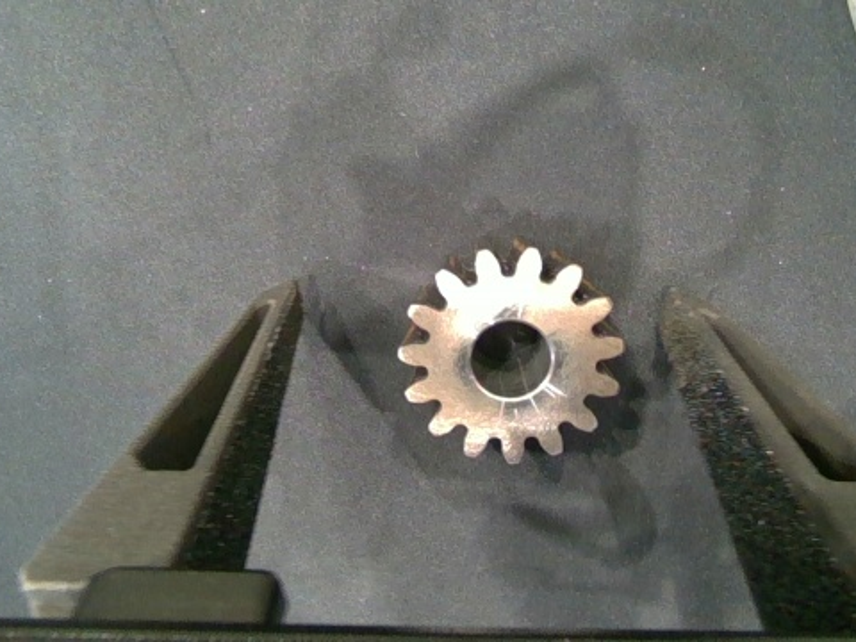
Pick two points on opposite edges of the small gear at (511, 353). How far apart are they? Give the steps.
Physical size ~ 3.8 cm
Endpoints: (485, 249), (532, 438)
Apparent size = sqrt((532 - 485)**2 + (438 - 249)**2) = 195 px
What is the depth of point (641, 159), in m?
0.123
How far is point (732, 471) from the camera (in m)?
0.092
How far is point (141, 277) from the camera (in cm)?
13.5
